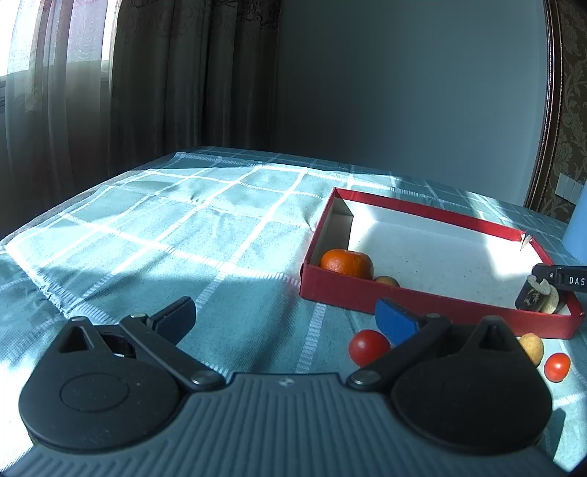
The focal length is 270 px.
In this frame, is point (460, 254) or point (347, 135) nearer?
point (460, 254)

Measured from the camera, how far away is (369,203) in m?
0.35

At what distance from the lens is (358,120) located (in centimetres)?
110.6

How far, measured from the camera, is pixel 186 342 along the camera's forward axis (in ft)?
0.53

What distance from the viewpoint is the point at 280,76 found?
46.61 inches

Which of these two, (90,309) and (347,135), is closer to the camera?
(90,309)

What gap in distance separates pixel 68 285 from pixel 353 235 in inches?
12.01

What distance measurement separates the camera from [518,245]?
303 millimetres

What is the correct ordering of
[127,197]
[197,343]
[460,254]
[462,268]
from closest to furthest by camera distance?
[197,343]
[462,268]
[460,254]
[127,197]

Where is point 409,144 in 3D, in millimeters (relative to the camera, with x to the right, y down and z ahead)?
(516, -377, 1040)

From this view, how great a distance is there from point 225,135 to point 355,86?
0.60 m

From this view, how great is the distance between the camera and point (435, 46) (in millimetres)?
810

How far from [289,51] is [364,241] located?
3.934 ft

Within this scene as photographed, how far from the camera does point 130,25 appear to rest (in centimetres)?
56.5

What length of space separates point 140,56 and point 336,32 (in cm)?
83.6

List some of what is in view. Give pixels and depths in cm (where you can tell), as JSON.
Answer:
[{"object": "red tomato", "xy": [368, 346], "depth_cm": 15.5}, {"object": "pale yellowish fruit", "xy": [532, 345]}, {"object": "tabletop", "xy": [154, 220], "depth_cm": 30.5}, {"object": "shallow red box", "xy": [367, 294], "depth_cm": 19.4}, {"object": "small brown fruit", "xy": [387, 281], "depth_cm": 20.1}, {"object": "orange", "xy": [347, 262], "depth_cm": 20.5}]

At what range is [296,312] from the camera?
202 mm

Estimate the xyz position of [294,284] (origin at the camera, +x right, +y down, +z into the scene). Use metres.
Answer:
(0.006, 0.043, 0.230)
